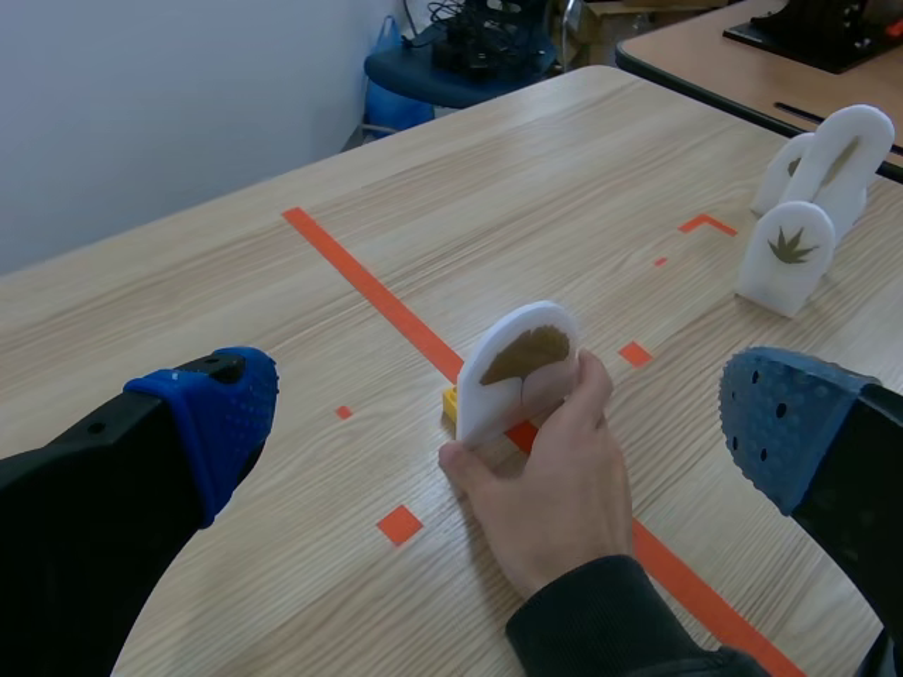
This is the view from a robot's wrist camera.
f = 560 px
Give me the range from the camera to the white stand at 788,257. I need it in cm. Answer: approx. 42.4 cm
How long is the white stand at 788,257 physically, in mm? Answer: approx. 85 mm
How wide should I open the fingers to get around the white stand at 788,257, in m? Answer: approx. 0.058 m
